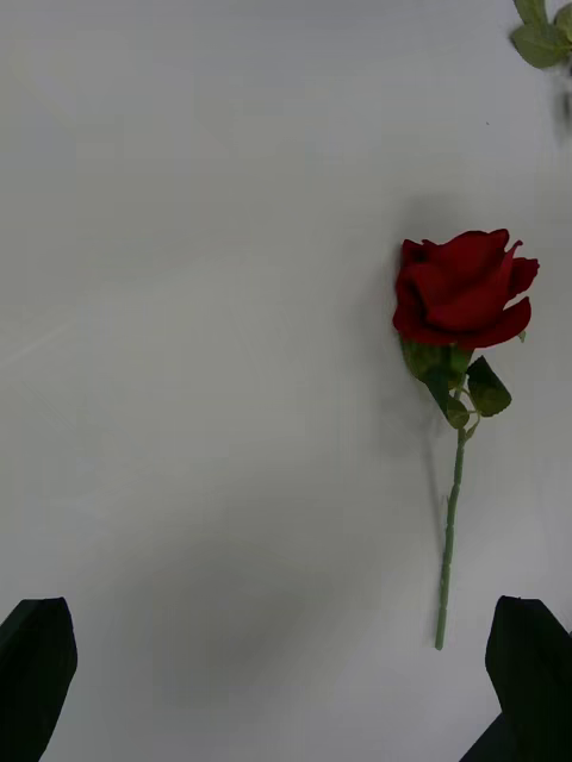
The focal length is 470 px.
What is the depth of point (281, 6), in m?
0.278
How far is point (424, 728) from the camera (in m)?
0.354
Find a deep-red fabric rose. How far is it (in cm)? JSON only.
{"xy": [467, 289], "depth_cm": 28.0}
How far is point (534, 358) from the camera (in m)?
0.405
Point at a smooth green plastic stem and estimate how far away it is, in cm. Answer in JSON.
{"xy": [449, 538], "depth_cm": 35.6}
